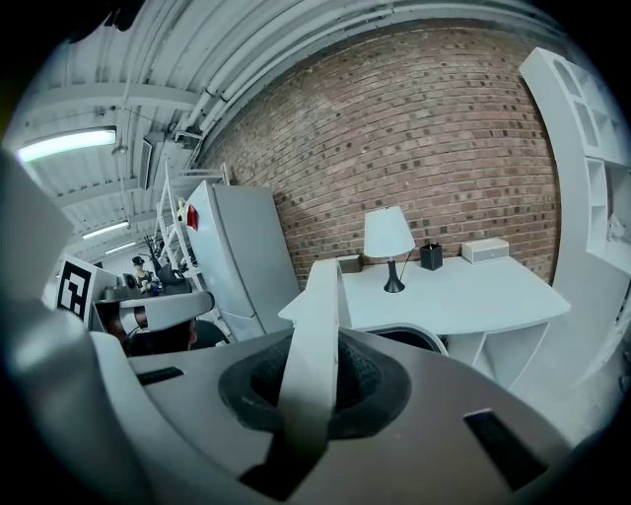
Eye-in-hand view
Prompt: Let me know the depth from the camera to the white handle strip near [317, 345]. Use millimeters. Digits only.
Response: 74

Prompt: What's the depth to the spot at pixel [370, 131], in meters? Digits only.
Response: 0.746

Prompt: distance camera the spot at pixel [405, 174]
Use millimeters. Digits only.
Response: 745

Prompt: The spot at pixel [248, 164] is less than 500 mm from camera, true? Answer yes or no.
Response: No

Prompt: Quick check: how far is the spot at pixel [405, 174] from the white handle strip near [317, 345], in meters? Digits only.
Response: 0.996

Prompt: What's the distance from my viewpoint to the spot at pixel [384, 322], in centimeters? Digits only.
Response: 47.2

